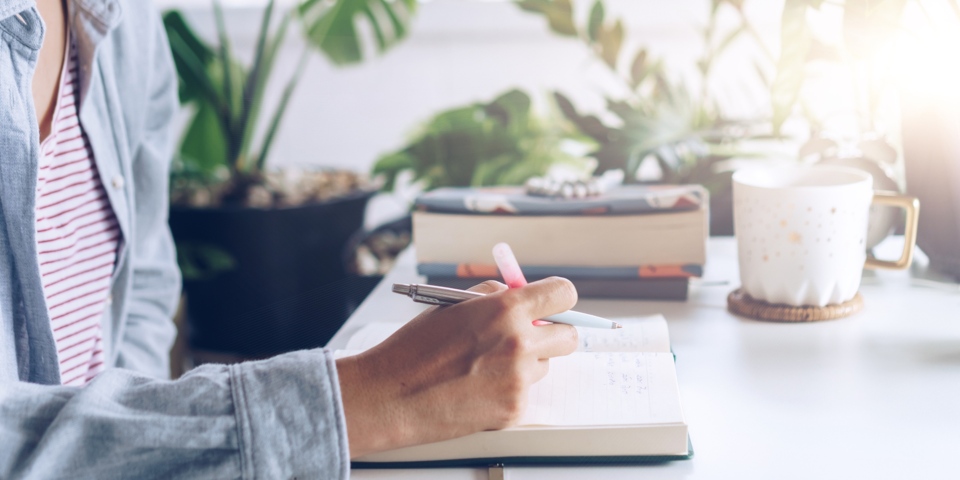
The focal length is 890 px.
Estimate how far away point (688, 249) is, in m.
0.680
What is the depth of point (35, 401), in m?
0.458
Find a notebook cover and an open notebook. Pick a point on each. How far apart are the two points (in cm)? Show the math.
Notebook cover: pixel (535, 461), depth ≈ 47.1 cm
Open notebook: pixel (573, 407), depth ≈ 49.0 cm
Difference across the image ≈ 3.3 cm
Depth difference = 49.0 - 47.1 = 1.9 cm
Distance = √(difference across the image² + depth difference²) = √(3.3² + 1.9²) = 3.8 cm
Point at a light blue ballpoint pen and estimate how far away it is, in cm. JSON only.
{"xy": [465, 295], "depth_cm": 51.0}
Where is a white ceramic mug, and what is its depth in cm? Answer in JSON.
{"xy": [809, 231], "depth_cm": 61.3}
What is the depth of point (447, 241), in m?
0.713
